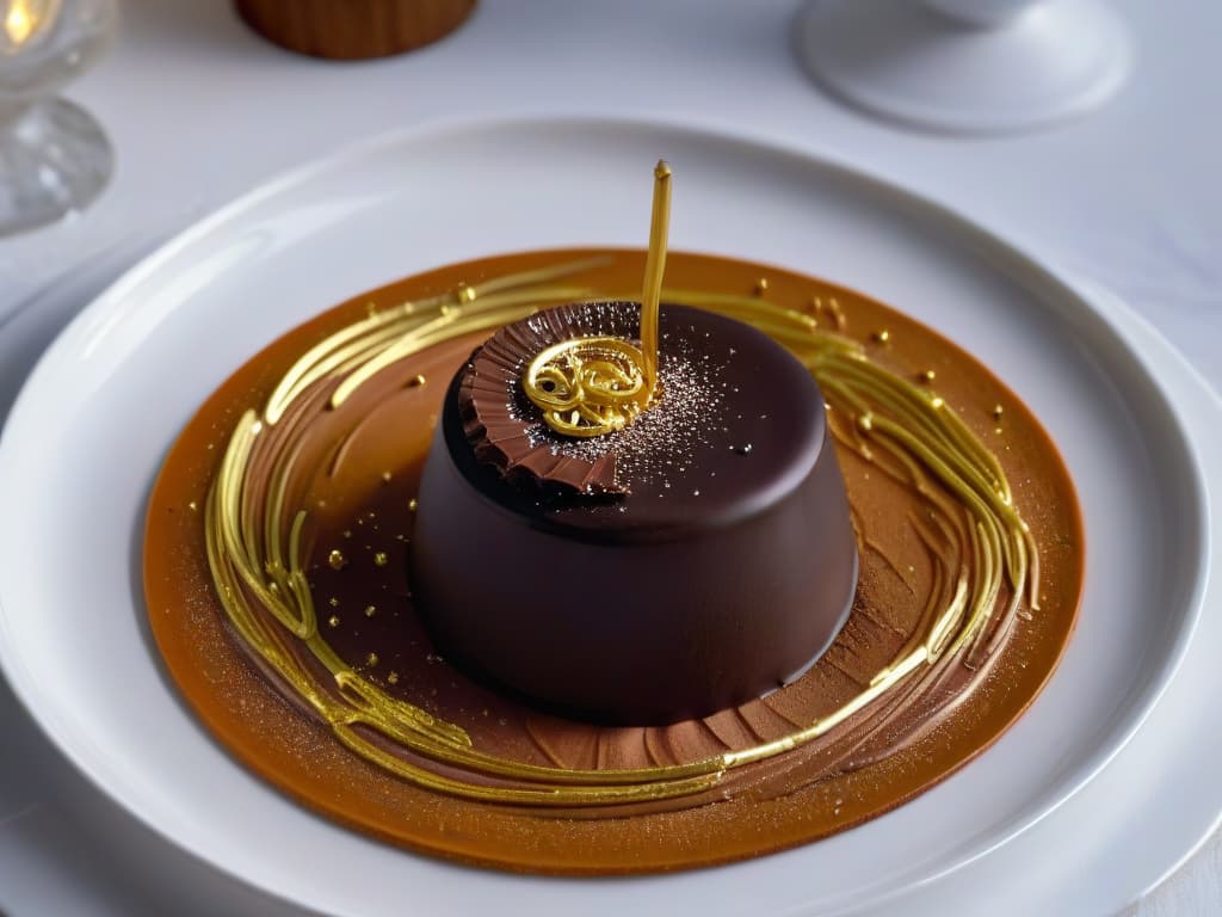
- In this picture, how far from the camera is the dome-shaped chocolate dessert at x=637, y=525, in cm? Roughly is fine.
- Around 45 cm
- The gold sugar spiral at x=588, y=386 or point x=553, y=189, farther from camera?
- Point x=553, y=189
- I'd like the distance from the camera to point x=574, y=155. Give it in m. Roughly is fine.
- Around 0.58 m
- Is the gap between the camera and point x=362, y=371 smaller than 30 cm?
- No
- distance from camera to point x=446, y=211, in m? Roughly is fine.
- Around 0.57 m
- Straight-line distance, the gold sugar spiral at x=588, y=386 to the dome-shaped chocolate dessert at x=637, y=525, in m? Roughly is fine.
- Around 0.03 m
